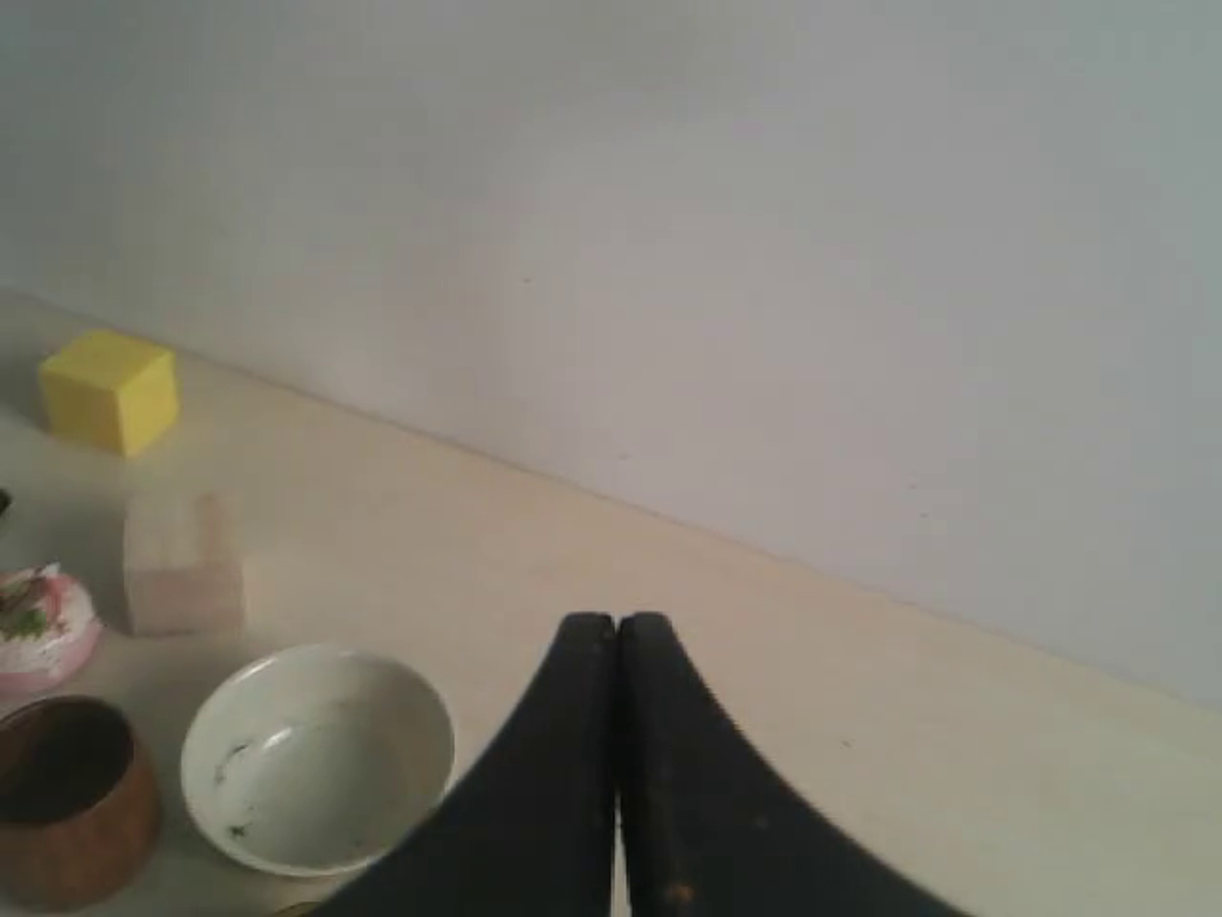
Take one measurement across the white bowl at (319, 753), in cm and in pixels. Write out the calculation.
True size ≈ 12.2 cm
Opposite edges: (182, 761), (451, 761)
Apparent size = 451 - 182 = 269 px
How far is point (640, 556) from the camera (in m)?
0.678
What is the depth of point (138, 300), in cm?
76.3
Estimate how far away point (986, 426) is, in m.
0.590
